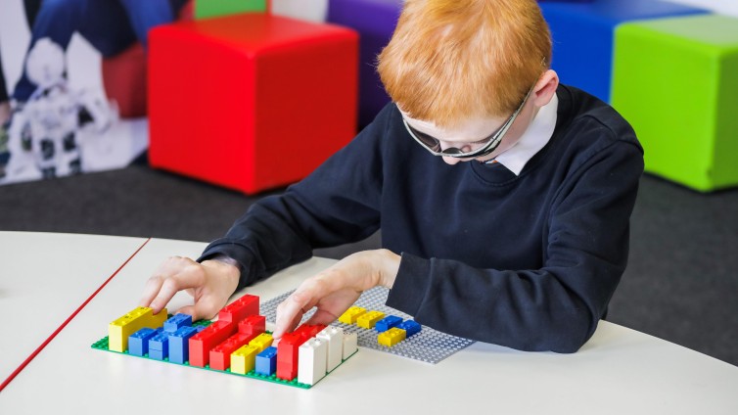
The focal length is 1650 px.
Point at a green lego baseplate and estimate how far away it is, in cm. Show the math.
Position in the image: (207, 367)
Edges: (91, 345), (336, 369)
Size in the image = √((336 − 91)² + (369 − 345)²) = 246 px
Physical size ≈ 23.7 cm
Depth = focal length × physical size / size in the image = 1650 × 23.7 / 246 = 159.0 cm
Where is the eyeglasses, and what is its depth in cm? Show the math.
Position in the image: (458, 152)
Edges: (423, 147), (514, 121)
Size in the image = √((514 − 423)² + (147 − 121)²) = 95 px
Physical size ≈ 9.4 cm
Depth = focal length × physical size / size in the image = 1650 × 9.4 / 95 = 163.3 cm
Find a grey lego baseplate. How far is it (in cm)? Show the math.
Position in the image: (368, 338)
Edges: (264, 302), (470, 344)
Size in the image = √((470 − 264)² + (344 − 302)²) = 210 px
Physical size ≈ 20.7 cm
Depth = focal length × physical size / size in the image = 1650 × 20.7 / 210 = 162.6 cm
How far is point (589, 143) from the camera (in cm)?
171.6
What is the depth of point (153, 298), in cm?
166.8
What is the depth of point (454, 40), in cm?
156.3
